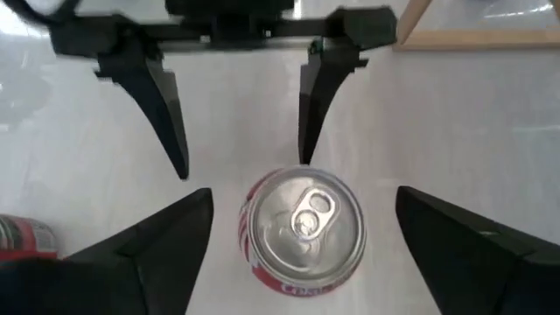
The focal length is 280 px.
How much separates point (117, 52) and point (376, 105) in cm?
23.3

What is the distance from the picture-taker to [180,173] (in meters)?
0.18

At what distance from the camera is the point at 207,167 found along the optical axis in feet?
0.84

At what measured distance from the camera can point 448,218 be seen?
0.260ft

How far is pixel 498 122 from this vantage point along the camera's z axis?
0.29 metres

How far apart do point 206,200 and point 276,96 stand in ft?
0.67

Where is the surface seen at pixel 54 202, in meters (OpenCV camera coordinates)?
(-0.191, 0.039, 0.239)

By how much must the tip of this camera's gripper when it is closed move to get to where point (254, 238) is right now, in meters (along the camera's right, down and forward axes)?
(-0.021, 0.016, 0.013)

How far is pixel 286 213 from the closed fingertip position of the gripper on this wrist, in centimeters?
1.7

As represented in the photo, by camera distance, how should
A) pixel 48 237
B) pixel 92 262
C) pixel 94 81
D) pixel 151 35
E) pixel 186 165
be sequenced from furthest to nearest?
pixel 94 81, pixel 48 237, pixel 186 165, pixel 151 35, pixel 92 262

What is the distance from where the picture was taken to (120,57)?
0.14m

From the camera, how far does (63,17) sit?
4.96 inches

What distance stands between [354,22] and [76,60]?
0.29 meters

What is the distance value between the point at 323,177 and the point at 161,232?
0.08 m

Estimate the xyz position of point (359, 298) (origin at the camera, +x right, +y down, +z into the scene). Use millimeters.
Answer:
(64, 113, 225)

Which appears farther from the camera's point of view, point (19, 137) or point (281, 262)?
point (19, 137)

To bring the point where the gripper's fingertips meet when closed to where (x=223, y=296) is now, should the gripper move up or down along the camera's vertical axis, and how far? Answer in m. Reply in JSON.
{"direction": "down", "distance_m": 0.090}

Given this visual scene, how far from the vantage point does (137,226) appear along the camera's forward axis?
7.4 centimetres

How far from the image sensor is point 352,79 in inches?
11.72

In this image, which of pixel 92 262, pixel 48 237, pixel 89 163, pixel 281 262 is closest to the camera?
pixel 92 262

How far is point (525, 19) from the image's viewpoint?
0.34 meters

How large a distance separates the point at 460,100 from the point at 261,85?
0.685 ft

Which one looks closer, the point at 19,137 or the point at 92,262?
the point at 92,262

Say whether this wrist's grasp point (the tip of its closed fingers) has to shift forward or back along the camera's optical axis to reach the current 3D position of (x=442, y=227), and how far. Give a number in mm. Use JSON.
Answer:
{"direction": "back", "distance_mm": 28}

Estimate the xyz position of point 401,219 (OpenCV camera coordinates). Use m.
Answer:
(0.045, 0.023, 0.105)

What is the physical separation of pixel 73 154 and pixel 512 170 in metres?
0.41

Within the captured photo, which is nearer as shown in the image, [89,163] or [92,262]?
[92,262]
